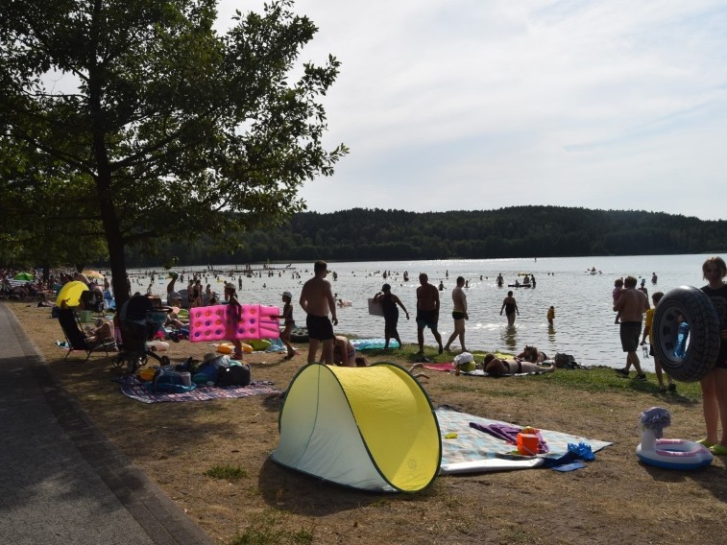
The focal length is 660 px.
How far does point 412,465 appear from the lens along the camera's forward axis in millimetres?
5345

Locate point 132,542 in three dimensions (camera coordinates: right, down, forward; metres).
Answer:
(-1.42, 1.65, 4.04)

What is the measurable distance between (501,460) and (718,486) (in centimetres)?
177

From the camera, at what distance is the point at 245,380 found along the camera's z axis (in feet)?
32.4

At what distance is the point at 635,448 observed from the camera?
666 centimetres

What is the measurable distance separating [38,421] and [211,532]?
402cm

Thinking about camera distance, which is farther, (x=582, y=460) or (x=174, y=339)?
(x=174, y=339)

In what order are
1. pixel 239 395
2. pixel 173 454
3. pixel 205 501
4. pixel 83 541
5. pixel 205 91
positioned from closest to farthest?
pixel 83 541
pixel 205 501
pixel 173 454
pixel 239 395
pixel 205 91

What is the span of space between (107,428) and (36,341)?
9.41 meters

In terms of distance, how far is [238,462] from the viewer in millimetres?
5959

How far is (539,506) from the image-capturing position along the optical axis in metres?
4.95

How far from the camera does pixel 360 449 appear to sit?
5305 millimetres

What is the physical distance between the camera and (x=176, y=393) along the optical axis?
913 cm

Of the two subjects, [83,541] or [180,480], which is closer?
[83,541]

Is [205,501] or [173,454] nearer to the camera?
[205,501]

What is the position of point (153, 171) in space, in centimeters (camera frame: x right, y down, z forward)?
(-392, -189, 1230)

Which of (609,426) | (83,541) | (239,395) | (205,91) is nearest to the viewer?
(83,541)

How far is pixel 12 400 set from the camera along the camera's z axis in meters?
8.44

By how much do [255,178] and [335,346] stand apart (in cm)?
396

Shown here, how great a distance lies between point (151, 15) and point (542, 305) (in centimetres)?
3454

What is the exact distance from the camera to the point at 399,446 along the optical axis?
5.43m

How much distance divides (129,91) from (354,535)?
9279 millimetres

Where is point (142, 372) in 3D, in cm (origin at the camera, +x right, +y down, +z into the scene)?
(-330, 150, 986)
